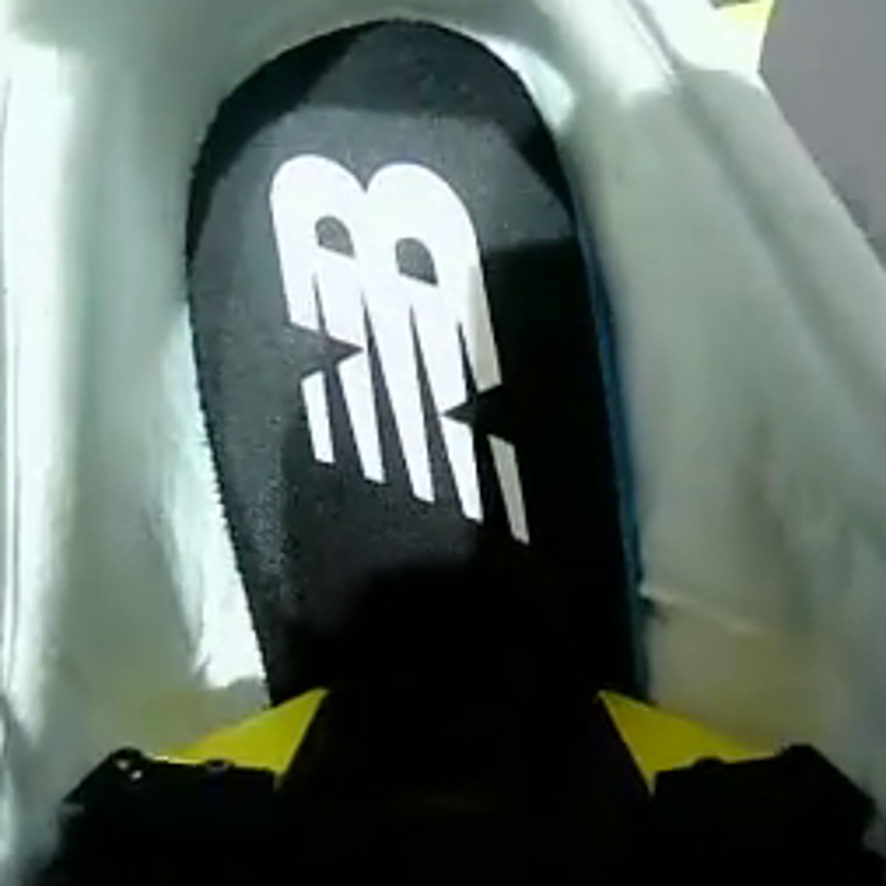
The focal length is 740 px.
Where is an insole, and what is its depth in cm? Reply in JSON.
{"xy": [397, 320], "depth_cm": 10.1}
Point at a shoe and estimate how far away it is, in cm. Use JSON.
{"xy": [404, 243], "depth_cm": 10.0}
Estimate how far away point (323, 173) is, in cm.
10.0
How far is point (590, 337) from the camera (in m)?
0.098
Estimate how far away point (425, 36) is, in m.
0.096
